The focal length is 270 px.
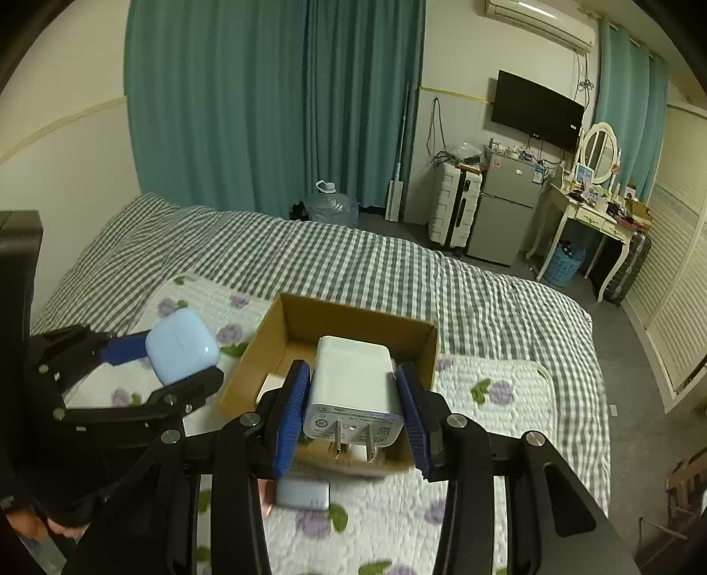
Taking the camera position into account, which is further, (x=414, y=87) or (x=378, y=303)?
(x=414, y=87)

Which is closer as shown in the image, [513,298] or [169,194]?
[513,298]

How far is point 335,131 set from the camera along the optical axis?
6.508 ft

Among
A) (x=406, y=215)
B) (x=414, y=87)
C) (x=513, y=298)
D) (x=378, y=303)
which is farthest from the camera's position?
(x=406, y=215)

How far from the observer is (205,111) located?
988 mm

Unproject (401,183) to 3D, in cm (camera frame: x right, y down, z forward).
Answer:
(40.5, -94.4, 212.2)

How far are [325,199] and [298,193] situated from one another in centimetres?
72.2

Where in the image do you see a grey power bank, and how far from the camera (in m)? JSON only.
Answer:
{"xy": [305, 493], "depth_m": 0.258}

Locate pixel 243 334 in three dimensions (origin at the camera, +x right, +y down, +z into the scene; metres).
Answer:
(-0.186, 0.063, 0.433)

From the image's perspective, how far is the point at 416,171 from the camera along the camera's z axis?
2.008 m

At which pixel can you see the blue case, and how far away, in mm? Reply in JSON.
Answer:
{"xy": [181, 352], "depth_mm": 141}

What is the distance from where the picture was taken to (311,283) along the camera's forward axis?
0.509m

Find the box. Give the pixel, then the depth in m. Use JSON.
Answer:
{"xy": [248, 367], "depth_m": 0.311}

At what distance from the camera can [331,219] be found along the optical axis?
1718 millimetres

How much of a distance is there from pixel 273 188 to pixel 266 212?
192 mm

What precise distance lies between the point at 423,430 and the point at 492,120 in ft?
7.203

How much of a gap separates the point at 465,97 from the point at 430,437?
2226 millimetres

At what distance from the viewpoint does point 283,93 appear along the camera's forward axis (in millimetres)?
1533

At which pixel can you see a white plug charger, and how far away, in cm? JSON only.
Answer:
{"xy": [354, 389], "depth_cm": 10.4}

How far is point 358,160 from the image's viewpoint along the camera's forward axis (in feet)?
6.932

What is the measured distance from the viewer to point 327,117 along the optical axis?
1.918 meters
